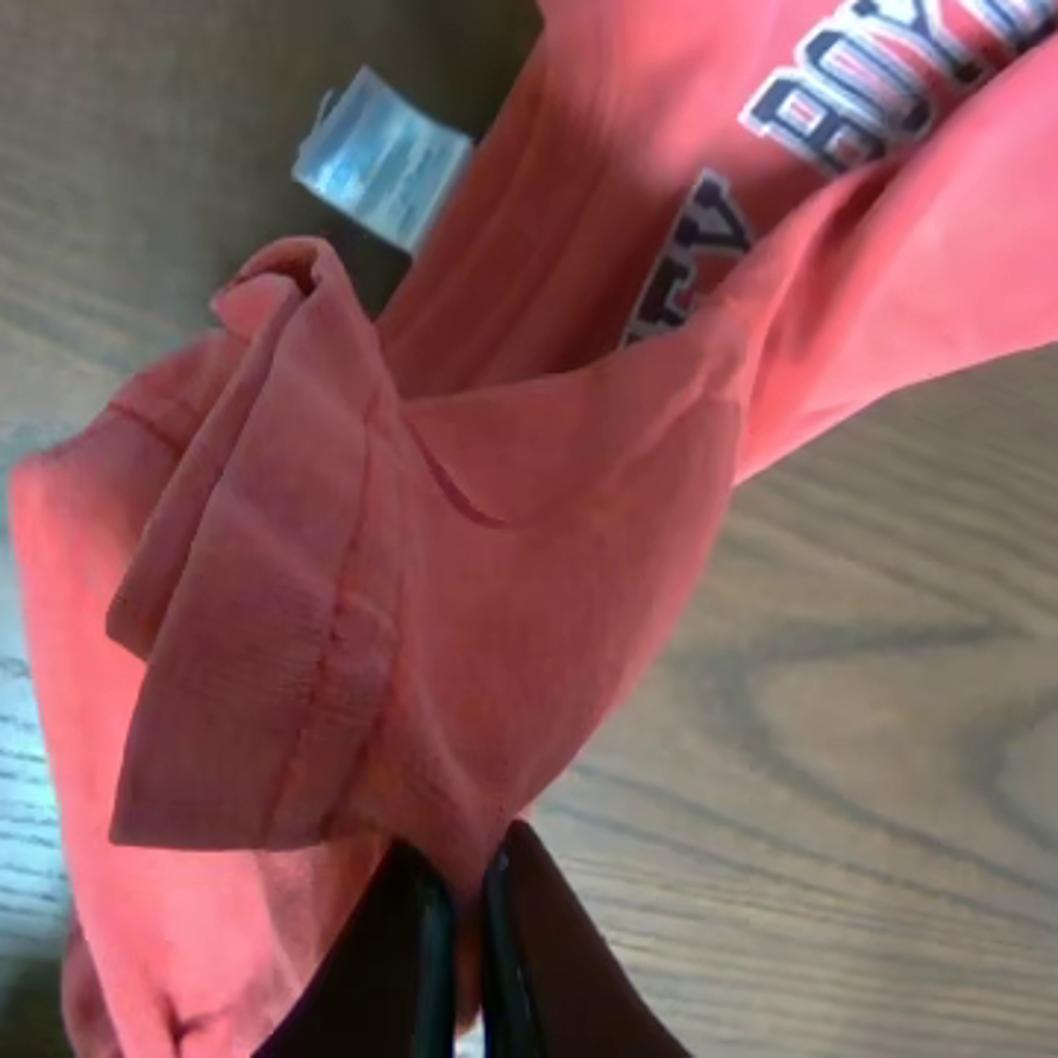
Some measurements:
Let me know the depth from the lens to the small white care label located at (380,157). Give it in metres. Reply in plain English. The depth of the small white care label located at (380,157) is 0.244 m.
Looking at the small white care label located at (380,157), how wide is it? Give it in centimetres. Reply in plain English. Edge to edge, the small white care label located at (380,157) spans 3.7 cm.
